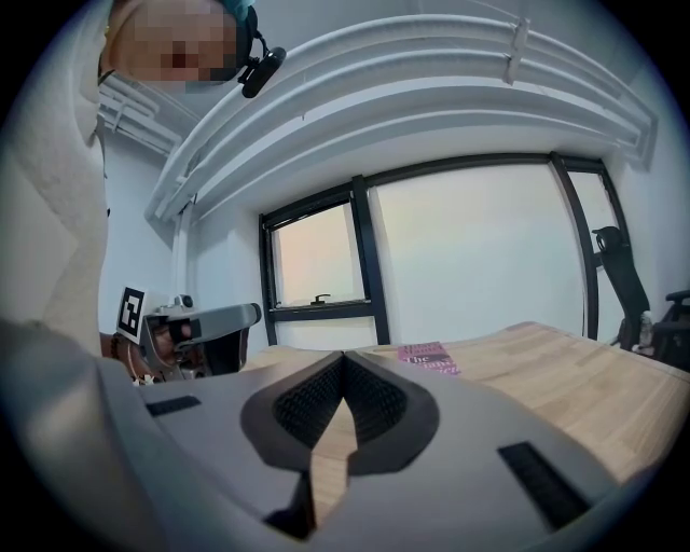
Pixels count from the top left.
Input: I need the actual distance from the surface at column 340, row 266 to the surface at column 368, row 320, not the on-screen one. (Unit: centimeters) Leave out the unit.
Output: 42
Input: Depth estimate for the surface at column 322, row 247, please. (Unit: centimeters) Leave out the unit.
Output: 121
Input: what is the distance from camera to the surface at column 249, row 230 minus the distance to the surface at column 368, row 320
(Unit: centimeters) Leave out the unit.
Output: 18
Input: How far from the camera would you say the surface at column 240, row 180 is (centimeters)? Leave out the unit.
Output: 111
Input: Now find how far the surface at column 240, row 180 is from the surface at column 322, row 247. (Unit: centimeters) Leave out the unit.
Output: 91
